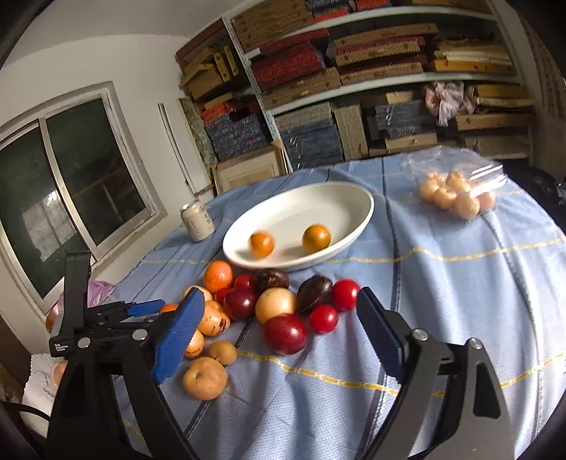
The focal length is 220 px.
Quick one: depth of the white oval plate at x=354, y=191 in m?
Roughly 0.371m.

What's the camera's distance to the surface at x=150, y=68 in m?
Depth: 1.171m.

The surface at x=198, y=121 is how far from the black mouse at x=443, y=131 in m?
I'd need a view that shows the black mouse, and this one doesn't.

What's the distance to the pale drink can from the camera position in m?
It's roughly 0.479m from the lens.

